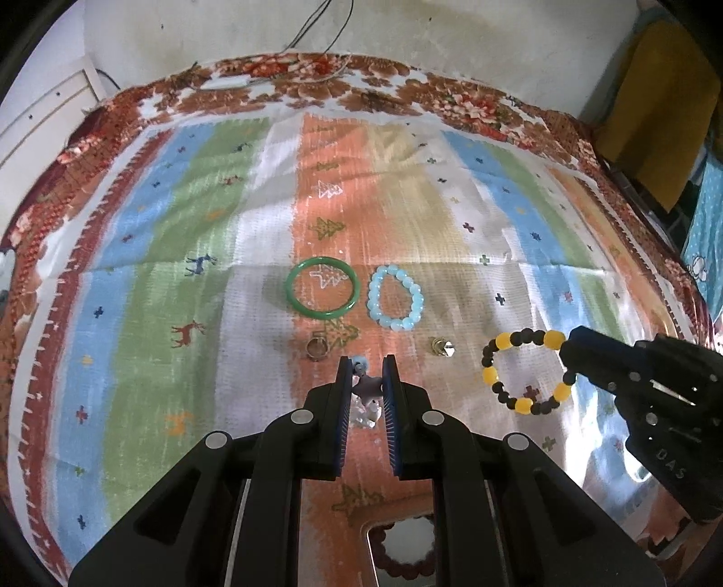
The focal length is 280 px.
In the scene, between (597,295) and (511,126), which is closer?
(597,295)

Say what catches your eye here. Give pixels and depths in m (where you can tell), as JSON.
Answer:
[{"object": "dark bead bracelet", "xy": [407, 556]}, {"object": "green bangle", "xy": [322, 294]}, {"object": "small metal charm", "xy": [441, 347], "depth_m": 0.259}, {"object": "light-blue bead bracelet", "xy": [396, 304]}, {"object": "small ring", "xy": [316, 348]}, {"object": "pale stone-bead bracelet", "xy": [365, 398]}]

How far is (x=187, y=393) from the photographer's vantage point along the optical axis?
0.19 metres

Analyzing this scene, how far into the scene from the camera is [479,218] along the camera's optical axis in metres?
0.38

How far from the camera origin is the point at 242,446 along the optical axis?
0.07 m

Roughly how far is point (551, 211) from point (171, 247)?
0.65 meters

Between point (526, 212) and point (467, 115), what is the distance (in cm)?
43.4

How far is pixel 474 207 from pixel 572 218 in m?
0.31

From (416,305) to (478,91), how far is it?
35.56 inches

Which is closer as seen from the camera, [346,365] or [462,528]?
[462,528]

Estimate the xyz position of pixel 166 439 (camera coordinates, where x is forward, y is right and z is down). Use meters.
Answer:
(0.160, -0.163, 0.115)

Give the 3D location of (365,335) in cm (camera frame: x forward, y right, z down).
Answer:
(25.3, -0.1, 3.4)

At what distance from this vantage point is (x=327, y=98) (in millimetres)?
553

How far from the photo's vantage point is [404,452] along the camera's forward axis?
68 mm

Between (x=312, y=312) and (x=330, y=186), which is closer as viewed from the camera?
(x=312, y=312)

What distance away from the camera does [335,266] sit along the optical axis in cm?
29.0

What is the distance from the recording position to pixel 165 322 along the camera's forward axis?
21.6cm

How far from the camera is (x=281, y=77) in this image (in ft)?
1.87
